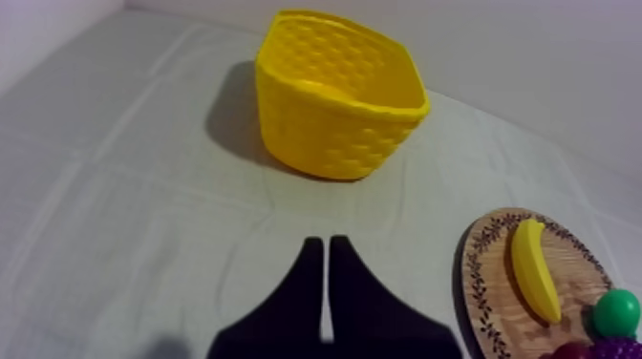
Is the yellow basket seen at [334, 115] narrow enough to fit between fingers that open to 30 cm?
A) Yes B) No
A

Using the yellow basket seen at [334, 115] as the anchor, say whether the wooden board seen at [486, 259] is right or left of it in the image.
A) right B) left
A

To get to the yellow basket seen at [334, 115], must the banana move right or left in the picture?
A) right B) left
B

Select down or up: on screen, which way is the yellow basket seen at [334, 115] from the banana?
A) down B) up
B

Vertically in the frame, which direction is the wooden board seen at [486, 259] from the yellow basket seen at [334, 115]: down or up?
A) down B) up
A

